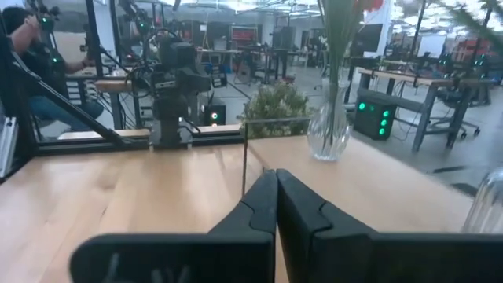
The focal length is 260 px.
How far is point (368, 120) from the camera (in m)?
3.43
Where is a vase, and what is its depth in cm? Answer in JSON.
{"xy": [328, 134], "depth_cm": 35.7}
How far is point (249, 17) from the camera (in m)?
4.19
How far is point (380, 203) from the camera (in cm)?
27.7
